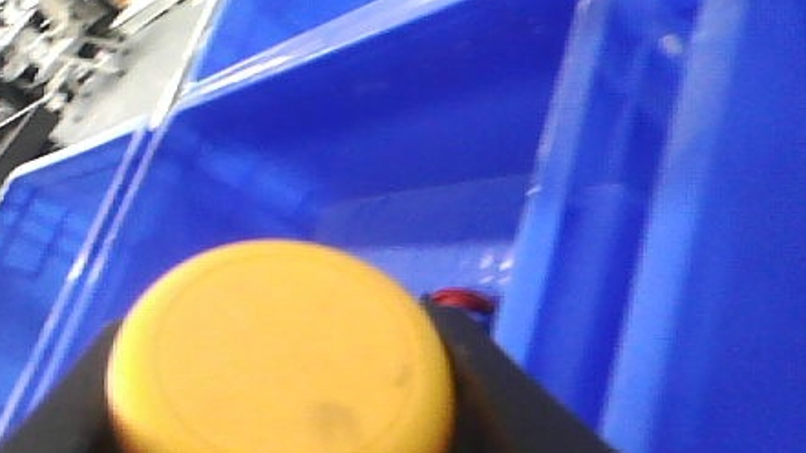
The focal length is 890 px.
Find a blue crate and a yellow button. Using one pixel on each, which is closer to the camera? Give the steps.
Blue crate: pixel (733, 397), depth ~ 24.9 cm
Yellow button: pixel (278, 379), depth ~ 8.9 cm
Depths: 8.9 < 24.9
Closer: yellow button
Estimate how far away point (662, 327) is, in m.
0.245
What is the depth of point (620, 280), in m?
0.300
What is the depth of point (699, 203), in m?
0.257
